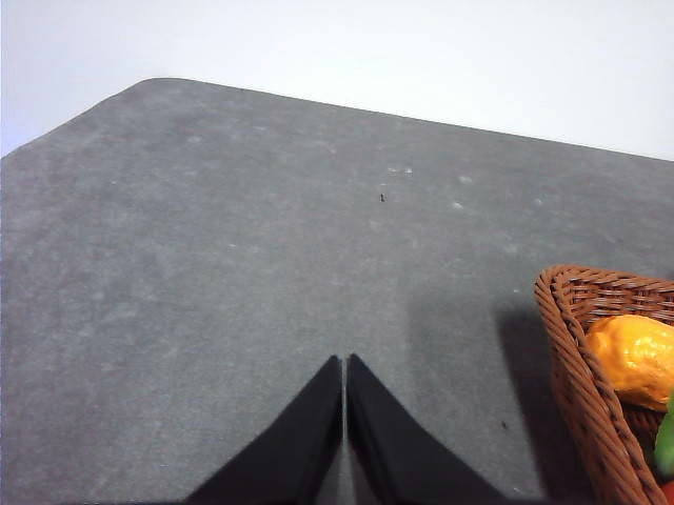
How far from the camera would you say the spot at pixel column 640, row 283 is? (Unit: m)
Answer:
0.292
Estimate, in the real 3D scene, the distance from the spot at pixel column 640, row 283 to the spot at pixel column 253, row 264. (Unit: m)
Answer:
0.258
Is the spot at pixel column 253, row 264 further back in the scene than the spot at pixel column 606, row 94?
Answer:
no
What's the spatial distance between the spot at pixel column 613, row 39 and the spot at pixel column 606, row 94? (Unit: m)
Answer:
0.075
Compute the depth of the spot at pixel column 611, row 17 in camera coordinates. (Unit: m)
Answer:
0.641
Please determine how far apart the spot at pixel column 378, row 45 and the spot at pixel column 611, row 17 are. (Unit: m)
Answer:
0.312
